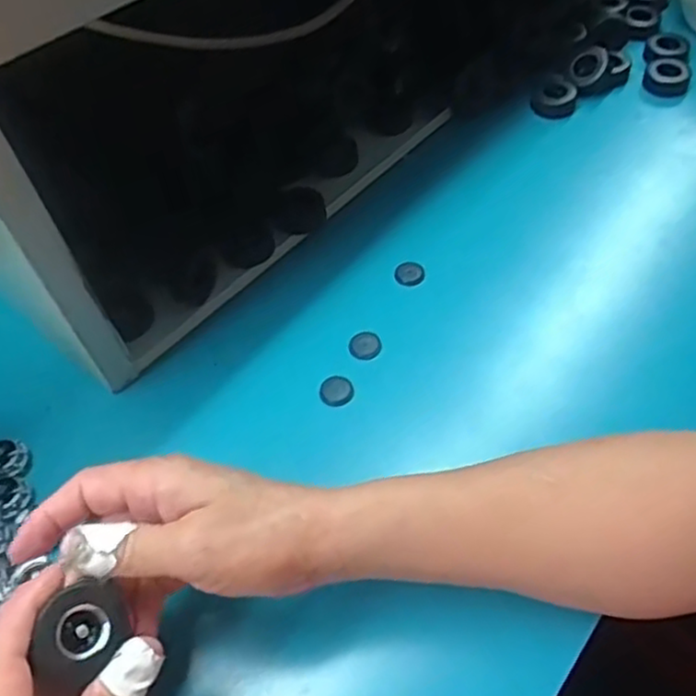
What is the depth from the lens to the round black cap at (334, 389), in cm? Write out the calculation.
Edges: (318, 392), (354, 392)
Physical size across the view ≈ 2.2 cm
Size in the image = 354 − 318 = 36 px
Focal length ≈ 710 px
Distance from the camera = focal length × physical size / size in the image = 710 × 2.2 / 36 = 43.4 cm
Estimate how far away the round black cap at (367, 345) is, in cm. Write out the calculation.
Edges: (348, 345), (382, 345)
Physical size across the view ≈ 2.2 cm
Size in the image = 382 − 348 = 34 px
Distance from the camera = focal length × physical size / size in the image = 710 × 2.2 / 34 = 45.9 cm
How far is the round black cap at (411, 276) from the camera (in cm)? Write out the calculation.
Edges: (393, 274), (425, 274)
Physical size across the view ≈ 2.2 cm
Size in the image = 425 − 393 = 32 px
Distance from the camera = focal length × physical size / size in the image = 710 × 2.2 / 32 = 48.8 cm
